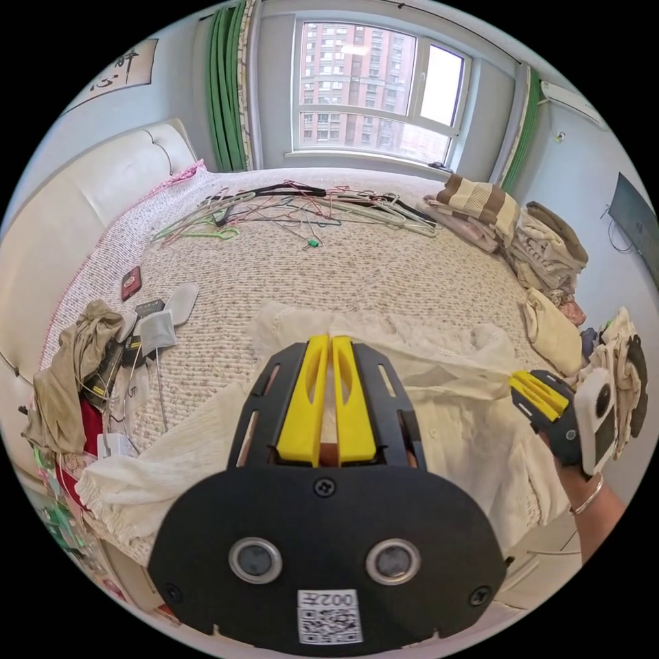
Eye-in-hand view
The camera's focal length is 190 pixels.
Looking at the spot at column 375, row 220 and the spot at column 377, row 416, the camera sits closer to the spot at column 377, row 416.
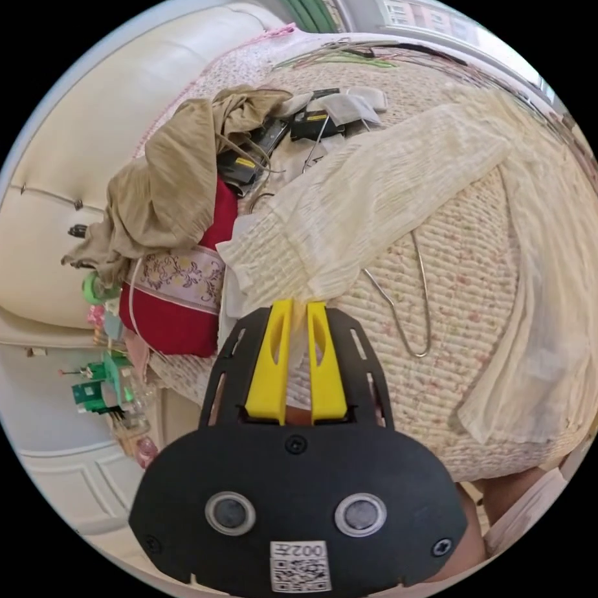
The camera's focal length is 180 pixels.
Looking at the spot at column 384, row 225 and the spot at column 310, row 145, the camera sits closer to the spot at column 384, row 225.
